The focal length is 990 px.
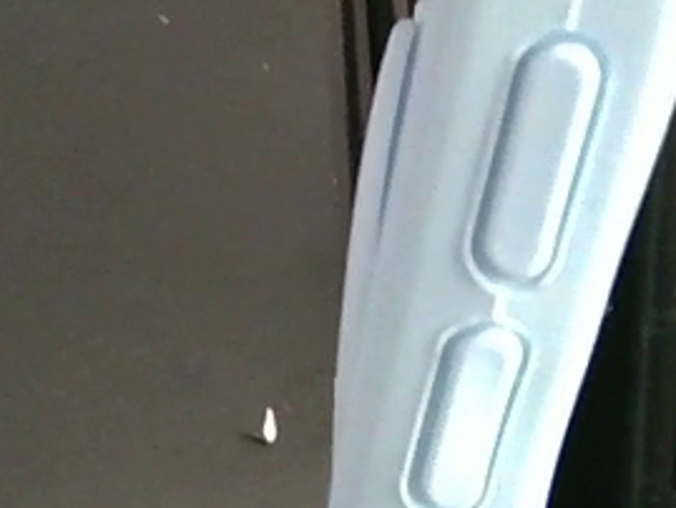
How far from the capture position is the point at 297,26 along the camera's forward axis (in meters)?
0.552

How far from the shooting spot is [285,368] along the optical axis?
396 millimetres

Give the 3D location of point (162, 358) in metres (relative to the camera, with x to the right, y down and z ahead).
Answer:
(-0.065, 0.039, 0.372)

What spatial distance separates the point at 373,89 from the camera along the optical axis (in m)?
0.548

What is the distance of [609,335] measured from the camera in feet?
0.190

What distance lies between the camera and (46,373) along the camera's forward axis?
0.348 metres

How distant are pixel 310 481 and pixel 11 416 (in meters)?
0.109

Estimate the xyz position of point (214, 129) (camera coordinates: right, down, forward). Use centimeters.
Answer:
(-5.7, -5.8, 46.7)

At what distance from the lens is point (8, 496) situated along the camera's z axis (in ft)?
1.032

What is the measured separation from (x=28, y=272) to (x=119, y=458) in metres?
0.081

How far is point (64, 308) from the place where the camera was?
367mm

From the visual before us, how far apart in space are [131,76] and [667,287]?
0.433m

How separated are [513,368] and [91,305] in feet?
1.108

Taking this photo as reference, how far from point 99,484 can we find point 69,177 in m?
0.136

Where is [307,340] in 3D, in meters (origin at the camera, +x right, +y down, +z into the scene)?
(-0.012, 0.036, 0.410)

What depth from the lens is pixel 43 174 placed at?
40.3 cm

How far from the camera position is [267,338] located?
15.80 inches
